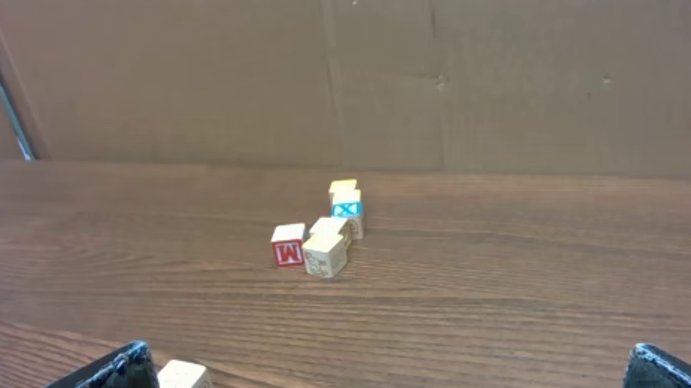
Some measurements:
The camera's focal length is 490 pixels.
**Is the camera closer to pixel (546, 199) than to pixel (393, 364)? (Y/N)**
N

**Is pixel (346, 188) nearer to the point the photo was taken from than pixel (293, 133)? (Y/N)**
Y

**Between pixel (667, 367) and pixel (529, 154), which is further from where the shot was taken?**
Pixel (529, 154)

**Is distance camera to pixel (205, 282) smaller than 40 in? (Y/N)**
Y

